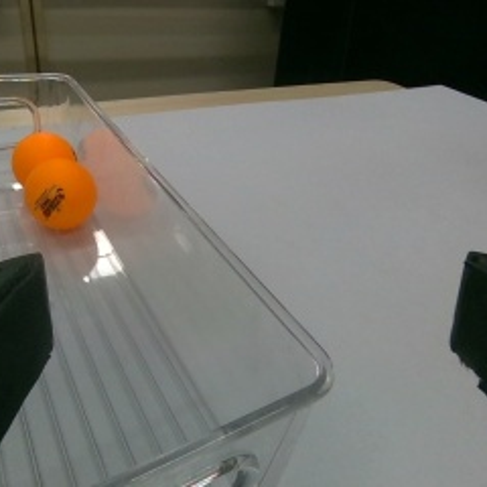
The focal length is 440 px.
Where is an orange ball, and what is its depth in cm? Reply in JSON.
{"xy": [59, 187], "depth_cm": 24.0}
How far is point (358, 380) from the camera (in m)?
0.199
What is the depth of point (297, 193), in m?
0.337
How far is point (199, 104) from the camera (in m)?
0.537
